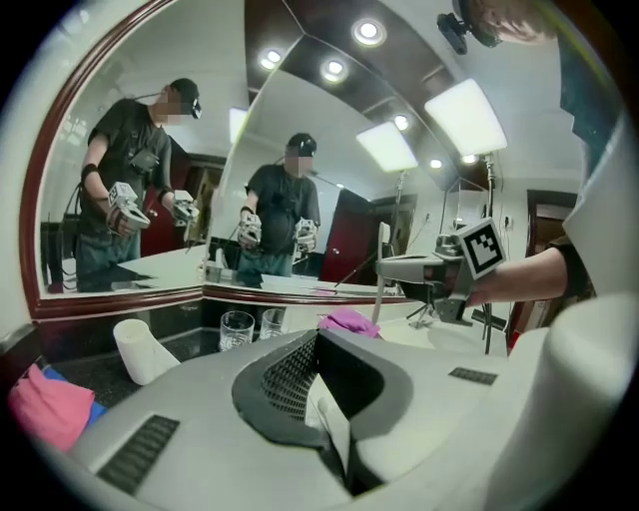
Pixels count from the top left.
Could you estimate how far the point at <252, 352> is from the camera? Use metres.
That's 0.07 m.
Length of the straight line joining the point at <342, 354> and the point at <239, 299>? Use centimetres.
Roughly 37 cm.
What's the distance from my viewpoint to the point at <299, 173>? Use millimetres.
That's 968 mm.
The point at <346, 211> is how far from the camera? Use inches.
Roughly 80 in.
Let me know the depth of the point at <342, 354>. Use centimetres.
It's 7 cm away.
